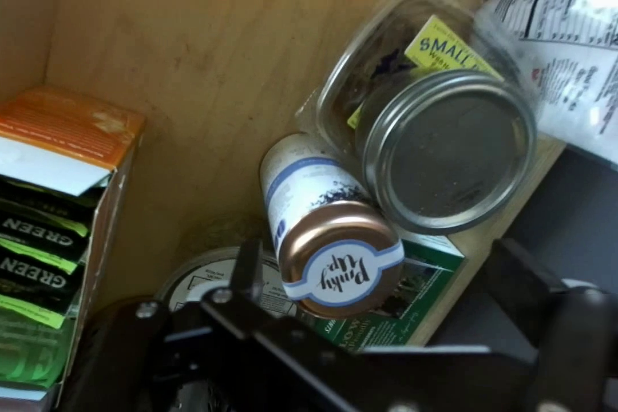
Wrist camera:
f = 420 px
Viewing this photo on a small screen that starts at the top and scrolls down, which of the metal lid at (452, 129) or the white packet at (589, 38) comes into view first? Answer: the white packet
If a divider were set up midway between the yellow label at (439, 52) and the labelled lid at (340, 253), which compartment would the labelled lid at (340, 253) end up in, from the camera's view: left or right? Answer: left
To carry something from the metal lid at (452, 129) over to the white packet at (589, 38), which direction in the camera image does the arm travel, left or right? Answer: right
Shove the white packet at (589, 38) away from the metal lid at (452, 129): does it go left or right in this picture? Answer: right
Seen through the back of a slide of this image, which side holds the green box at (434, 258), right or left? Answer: left
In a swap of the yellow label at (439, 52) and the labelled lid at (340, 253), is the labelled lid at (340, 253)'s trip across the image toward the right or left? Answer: right
